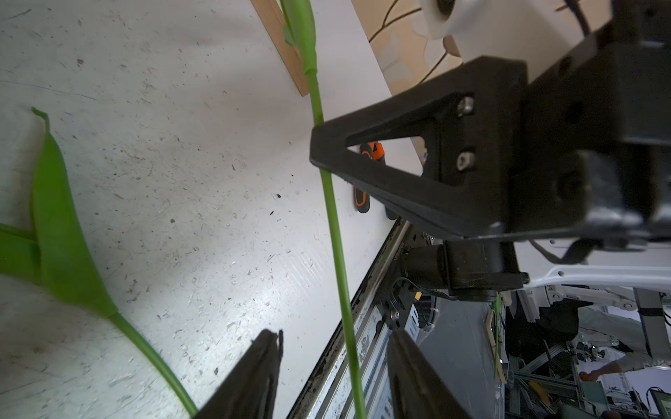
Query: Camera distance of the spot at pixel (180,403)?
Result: 6.2 inches
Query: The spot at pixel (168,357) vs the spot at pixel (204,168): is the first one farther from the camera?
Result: no
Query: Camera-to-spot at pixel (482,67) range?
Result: 3.1 inches
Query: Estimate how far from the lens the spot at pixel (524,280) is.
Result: 10.1 inches
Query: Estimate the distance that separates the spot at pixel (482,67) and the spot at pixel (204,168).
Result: 7.9 inches
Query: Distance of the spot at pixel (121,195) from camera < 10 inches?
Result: yes
